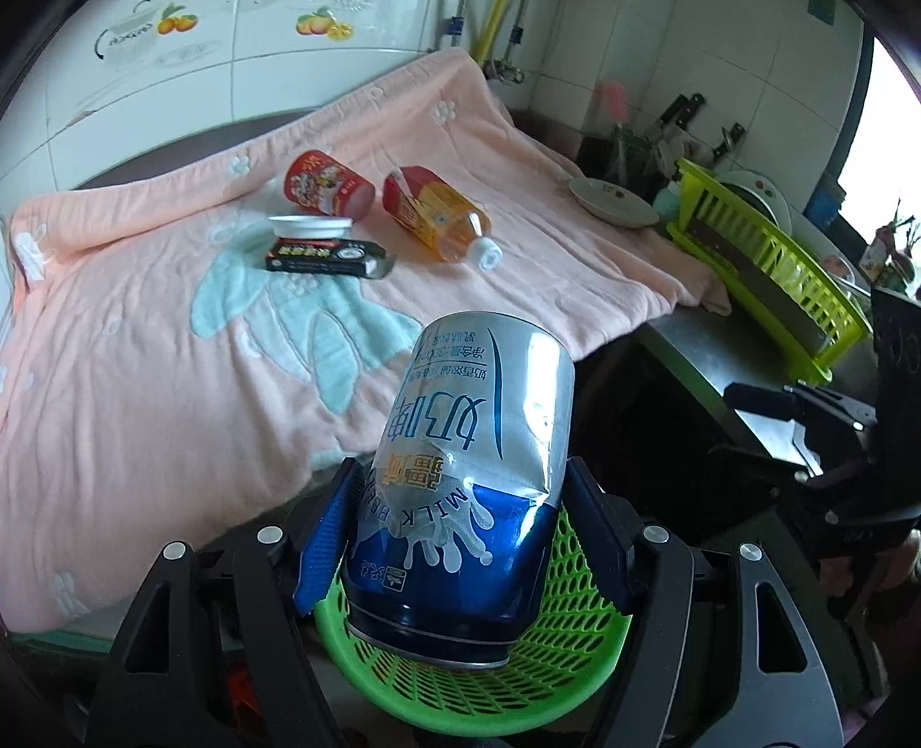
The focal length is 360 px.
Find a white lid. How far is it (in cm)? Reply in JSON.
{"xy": [484, 250], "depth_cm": 32.2}
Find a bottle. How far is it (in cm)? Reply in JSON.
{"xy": [423, 203], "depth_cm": 34.1}
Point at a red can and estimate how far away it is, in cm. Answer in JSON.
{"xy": [318, 183], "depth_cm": 35.0}
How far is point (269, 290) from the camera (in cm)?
29.8
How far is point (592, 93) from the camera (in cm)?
54.0
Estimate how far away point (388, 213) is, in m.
0.422
